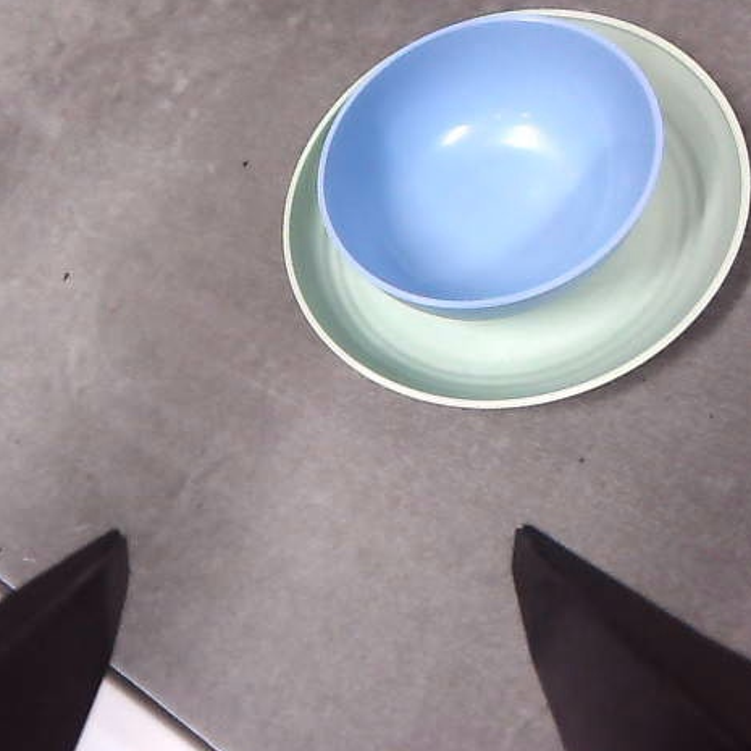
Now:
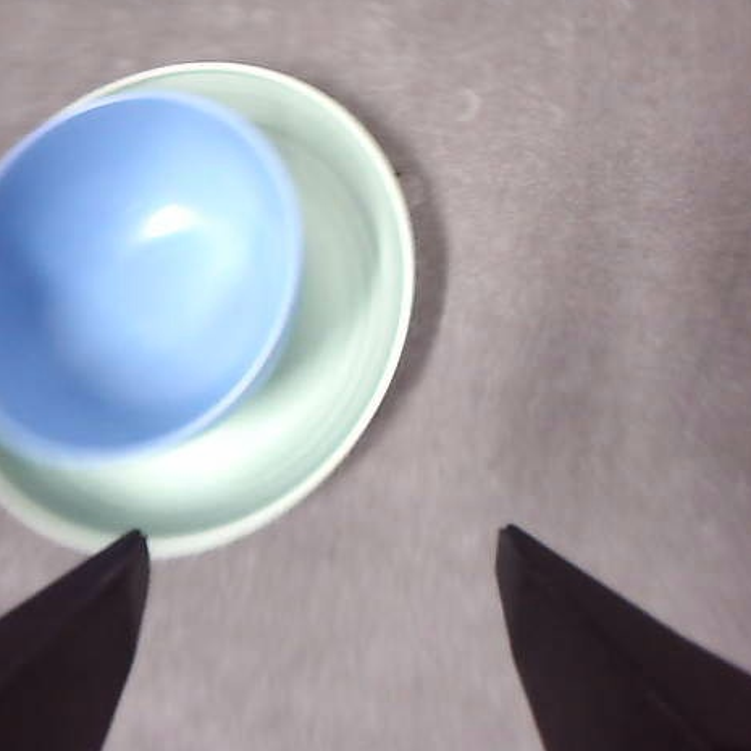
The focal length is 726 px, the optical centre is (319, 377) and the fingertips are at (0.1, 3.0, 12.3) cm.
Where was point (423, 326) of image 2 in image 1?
[727, 287]
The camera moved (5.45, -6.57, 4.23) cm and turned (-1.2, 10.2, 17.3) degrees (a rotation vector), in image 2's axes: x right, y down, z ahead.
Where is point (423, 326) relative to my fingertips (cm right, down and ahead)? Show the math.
In image 1: (727, 287)
Lens distortion: small
With the camera's turn undone = (727, 287) rotated by (1.2, -10.2, -17.3) degrees = (531, 188)
Disparity in y = 188 − 326 = -138 px
Pixels from centre = 188 − 377 = -189 px
Depth = (focal length × move down − pixels from centre × move ahead) ÷ disparity = (726 × (-6.57) − (-189) × 4.23) ÷ (-138) = (-4769.82 − (-799.47)) ÷ (-138) = -3970.35 ÷ (-138) = 28.8 cm
Right of the camera = (x − centre x) × depth ÷ focal length = (423 − 319) × 28.8 ÷ 726 = 4.1 cm
Down from the camera = (y − centre y) × depth ÷ focal length = (326 − 377) × 28.8 ÷ 726 = -2.0 cm
From the fingertips = (right, down, depth) − fingertips = (4.1, -2.0, 28.8) − (0.1, 3.0, 12.3) = (4.0, -5.0, 16.5) cm
Between the fingers? no
